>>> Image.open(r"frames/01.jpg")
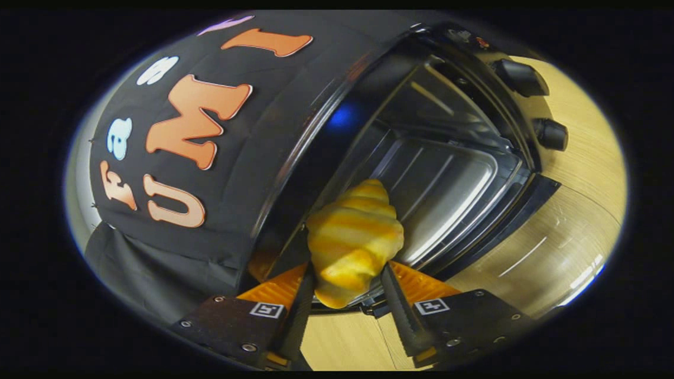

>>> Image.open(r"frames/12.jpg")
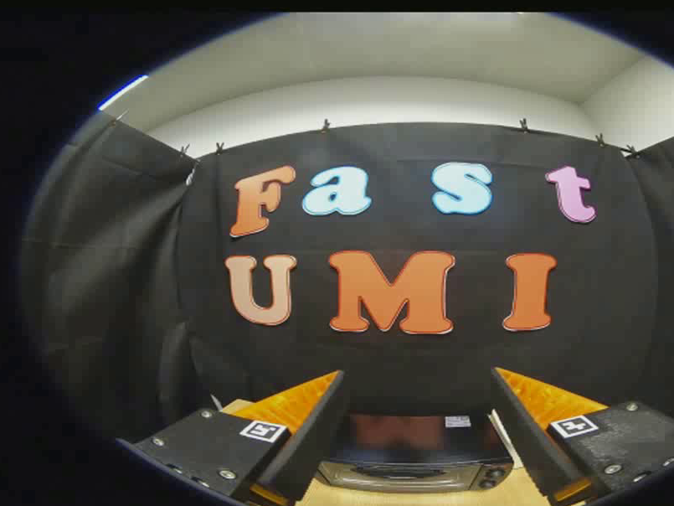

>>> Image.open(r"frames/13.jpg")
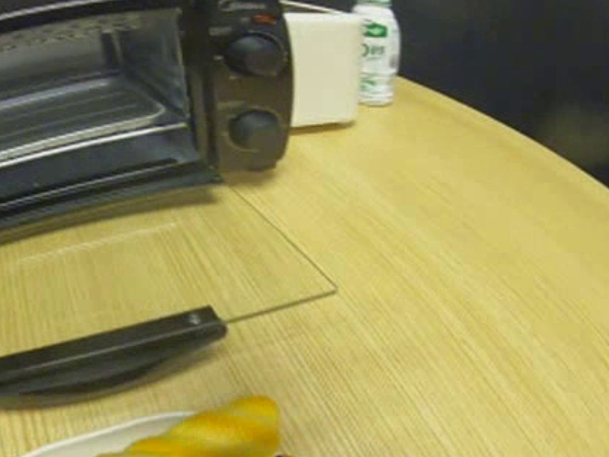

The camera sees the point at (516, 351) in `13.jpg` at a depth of twelve inches.
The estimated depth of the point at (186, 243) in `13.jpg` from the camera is thirteen inches.
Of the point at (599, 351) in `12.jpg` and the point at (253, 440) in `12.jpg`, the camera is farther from the point at (599, 351) in `12.jpg`.
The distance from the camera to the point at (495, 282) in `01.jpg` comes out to five inches.
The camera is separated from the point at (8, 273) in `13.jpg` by eleven inches.
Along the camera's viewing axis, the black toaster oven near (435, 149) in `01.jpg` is seven inches out.
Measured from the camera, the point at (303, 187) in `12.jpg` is thirty-eight inches away.
